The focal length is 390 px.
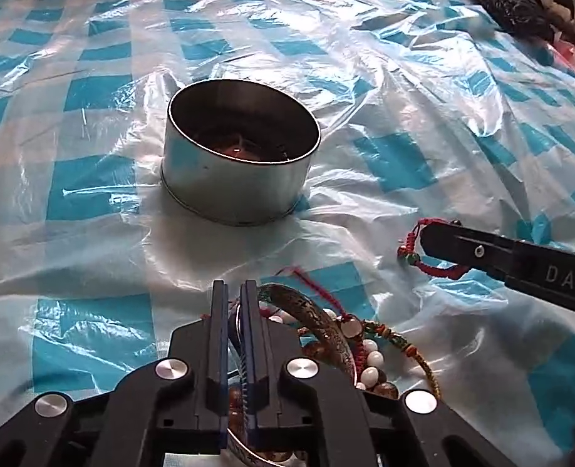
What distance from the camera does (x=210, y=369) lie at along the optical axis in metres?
0.082

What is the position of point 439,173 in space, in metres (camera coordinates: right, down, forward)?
(0.124, -0.046, 0.292)

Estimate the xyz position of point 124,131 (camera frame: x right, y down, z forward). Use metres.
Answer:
(-0.116, -0.073, 0.252)

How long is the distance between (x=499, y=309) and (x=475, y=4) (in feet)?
2.912

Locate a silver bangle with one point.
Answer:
(305, 313)

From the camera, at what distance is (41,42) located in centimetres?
35.8

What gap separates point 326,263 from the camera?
216 mm

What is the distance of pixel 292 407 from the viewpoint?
75 mm

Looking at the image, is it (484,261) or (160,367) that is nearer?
(160,367)

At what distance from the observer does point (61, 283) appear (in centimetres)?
16.5

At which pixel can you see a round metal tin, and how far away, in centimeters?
(243, 163), 20.2 centimeters

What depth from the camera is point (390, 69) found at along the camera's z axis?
0.376 metres

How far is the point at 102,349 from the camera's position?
0.150 metres

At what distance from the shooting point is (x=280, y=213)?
24.4 cm

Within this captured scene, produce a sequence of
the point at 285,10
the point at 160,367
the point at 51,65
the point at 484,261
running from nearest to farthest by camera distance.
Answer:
the point at 160,367
the point at 484,261
the point at 51,65
the point at 285,10

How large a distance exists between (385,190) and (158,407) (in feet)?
0.778

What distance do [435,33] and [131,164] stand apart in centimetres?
56.1

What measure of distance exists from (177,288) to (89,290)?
0.044 m

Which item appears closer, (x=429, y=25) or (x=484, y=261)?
(x=484, y=261)
